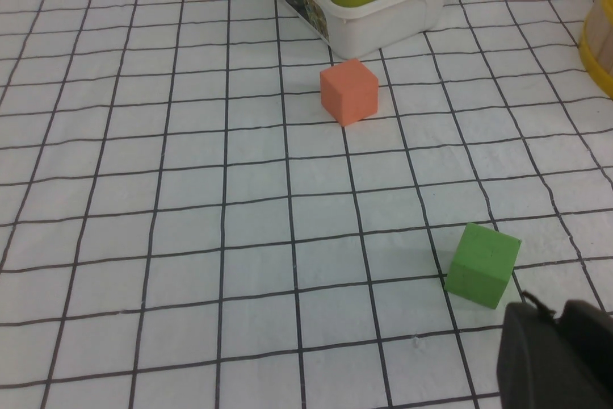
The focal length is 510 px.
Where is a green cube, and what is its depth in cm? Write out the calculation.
Pixel: (482, 273)
Opposite edges: (469, 300), (496, 230)
Apparent span = √((496 − 469)² + (300 − 230)²) = 75 px
Real span ≈ 4.7 cm
Depth = focal length × real span ÷ apparent span = 510 × 4.7 ÷ 75 = 32.0 cm
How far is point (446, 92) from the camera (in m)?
0.46
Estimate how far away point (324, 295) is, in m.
0.33
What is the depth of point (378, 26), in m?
0.48
